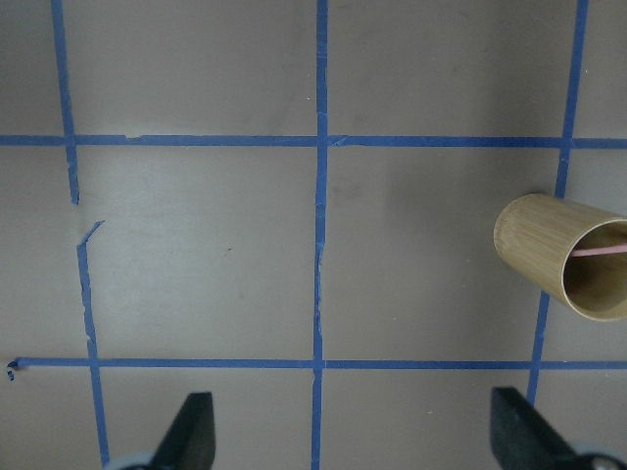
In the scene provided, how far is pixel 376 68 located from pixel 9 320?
46.1cm

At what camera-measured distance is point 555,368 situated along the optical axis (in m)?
0.49

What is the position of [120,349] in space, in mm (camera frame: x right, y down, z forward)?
(-214, 126, 488)

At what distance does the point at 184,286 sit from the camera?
0.47 meters

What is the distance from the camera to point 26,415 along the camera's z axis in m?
0.51

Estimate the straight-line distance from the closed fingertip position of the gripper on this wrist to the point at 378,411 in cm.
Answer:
37.9

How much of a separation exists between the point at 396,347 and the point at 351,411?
0.303ft

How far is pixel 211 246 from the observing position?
46.1cm

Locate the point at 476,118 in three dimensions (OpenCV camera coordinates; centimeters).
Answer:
(15.0, -10.8, 43.2)

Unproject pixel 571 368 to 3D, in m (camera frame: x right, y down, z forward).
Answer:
(0.276, 0.150, 0.493)

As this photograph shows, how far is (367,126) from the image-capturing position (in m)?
0.43

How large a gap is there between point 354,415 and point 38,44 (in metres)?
0.49

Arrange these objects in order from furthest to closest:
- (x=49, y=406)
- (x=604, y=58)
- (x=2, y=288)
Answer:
(x=49, y=406) > (x=2, y=288) > (x=604, y=58)

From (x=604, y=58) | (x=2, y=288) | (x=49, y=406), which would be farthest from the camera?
(x=49, y=406)

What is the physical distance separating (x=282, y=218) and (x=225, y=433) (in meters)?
0.26

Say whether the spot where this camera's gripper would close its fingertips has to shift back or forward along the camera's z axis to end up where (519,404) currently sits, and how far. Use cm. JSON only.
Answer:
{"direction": "back", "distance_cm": 2.9}

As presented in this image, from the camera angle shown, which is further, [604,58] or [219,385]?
[219,385]

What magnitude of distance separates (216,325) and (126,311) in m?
0.10

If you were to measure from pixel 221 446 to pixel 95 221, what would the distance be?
0.29m

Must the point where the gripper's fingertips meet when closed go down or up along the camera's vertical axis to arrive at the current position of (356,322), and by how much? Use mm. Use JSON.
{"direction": "down", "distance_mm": 36}

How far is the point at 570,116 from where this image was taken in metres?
0.43

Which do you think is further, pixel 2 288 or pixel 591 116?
pixel 2 288

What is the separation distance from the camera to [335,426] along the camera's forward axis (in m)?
0.51

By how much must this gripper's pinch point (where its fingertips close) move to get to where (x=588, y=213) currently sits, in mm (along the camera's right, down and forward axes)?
(197, -74, 190)

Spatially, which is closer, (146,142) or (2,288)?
(146,142)

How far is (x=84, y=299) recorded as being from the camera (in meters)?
0.47

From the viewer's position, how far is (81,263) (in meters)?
0.47
